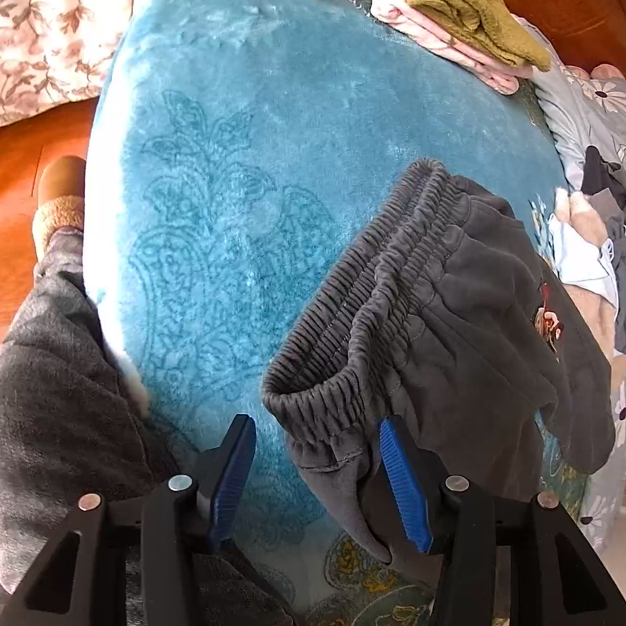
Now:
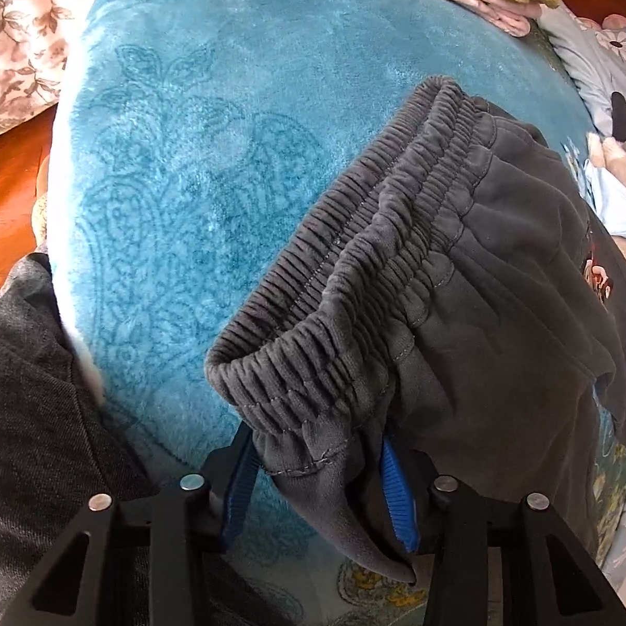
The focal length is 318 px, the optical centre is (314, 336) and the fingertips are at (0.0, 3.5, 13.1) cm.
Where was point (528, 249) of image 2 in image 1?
[484, 308]
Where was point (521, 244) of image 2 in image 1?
[479, 304]
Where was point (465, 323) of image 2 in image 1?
[432, 366]
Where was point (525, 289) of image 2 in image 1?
[478, 340]
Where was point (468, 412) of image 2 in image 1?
[429, 432]
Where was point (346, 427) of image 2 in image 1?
[360, 439]
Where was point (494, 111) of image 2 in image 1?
[471, 189]
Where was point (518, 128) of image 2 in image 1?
[489, 208]
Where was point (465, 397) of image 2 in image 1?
[429, 420]
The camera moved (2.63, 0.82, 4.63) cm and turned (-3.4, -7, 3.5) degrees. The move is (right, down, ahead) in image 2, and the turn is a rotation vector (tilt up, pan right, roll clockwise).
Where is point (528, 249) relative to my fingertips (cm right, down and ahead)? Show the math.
In image 1: (484, 308)
Lens distortion: too large to triangulate
Estimated depth ≈ 14.5 cm
Right of the camera ≈ 12.0 cm
Down from the camera ≈ -4.9 cm
Offset = (right, down, depth) - fingertips = (12.0, -4.9, 14.5) - (0.0, 3.5, 13.1) = (12.0, -8.4, 1.4) cm
Between the fingers? no
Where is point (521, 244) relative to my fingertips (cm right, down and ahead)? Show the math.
In image 1: (479, 304)
Lens distortion: too large to triangulate
Estimated depth ≈ 14.3 cm
Right of the camera ≈ 11.4 cm
Down from the camera ≈ -5.1 cm
Offset = (right, down, depth) - fingertips = (11.4, -5.1, 14.3) - (0.0, 3.5, 13.1) = (11.4, -8.6, 1.2) cm
Between the fingers? no
